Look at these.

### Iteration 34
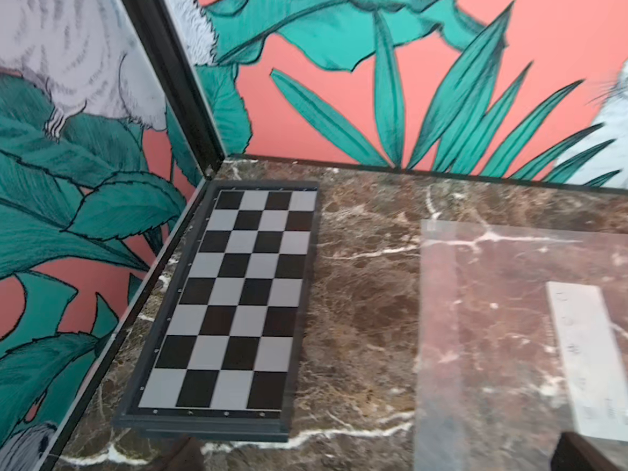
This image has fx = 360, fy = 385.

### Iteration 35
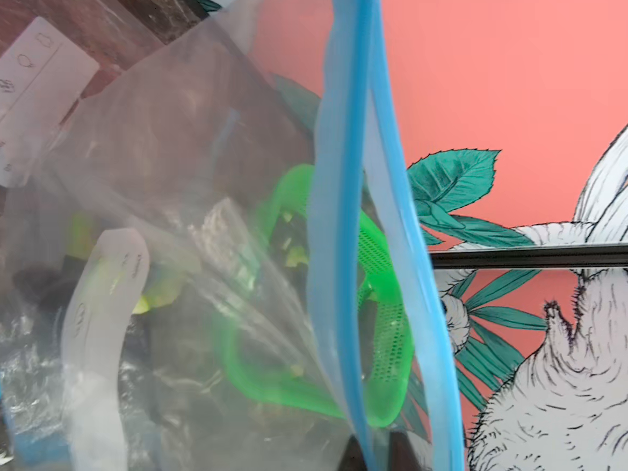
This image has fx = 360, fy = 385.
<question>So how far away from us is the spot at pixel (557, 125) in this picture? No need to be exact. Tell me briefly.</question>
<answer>The depth is 475 millimetres.</answer>
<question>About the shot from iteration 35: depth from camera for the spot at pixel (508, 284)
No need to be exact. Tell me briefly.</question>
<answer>Roughly 759 millimetres from the viewpoint.</answer>
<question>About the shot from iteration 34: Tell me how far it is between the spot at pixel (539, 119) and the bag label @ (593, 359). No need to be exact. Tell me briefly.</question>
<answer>Somewhere around 274 millimetres.</answer>
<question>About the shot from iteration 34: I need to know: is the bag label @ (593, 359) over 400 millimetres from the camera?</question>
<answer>No</answer>
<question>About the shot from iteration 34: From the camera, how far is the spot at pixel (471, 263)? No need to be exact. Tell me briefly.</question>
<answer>Roughly 369 millimetres.</answer>
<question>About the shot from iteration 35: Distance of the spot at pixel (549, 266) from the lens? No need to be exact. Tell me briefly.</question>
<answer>It's roughly 709 millimetres from the lens.</answer>
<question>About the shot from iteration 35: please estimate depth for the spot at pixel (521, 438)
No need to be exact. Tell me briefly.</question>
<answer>It's about 599 millimetres away.</answer>
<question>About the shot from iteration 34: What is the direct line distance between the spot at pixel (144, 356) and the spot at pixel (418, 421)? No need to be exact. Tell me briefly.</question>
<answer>That's roughly 233 millimetres.</answer>
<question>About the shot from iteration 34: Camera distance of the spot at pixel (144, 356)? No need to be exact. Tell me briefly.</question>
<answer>The depth is 325 millimetres.</answer>
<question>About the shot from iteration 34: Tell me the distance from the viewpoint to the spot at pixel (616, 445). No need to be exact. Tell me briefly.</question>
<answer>Around 247 millimetres.</answer>
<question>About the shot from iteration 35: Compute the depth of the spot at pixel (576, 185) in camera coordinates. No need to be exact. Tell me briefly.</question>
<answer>Roughly 550 millimetres.</answer>
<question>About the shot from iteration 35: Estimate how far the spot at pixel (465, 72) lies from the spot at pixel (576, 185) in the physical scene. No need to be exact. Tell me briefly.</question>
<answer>Somewhere around 282 millimetres.</answer>
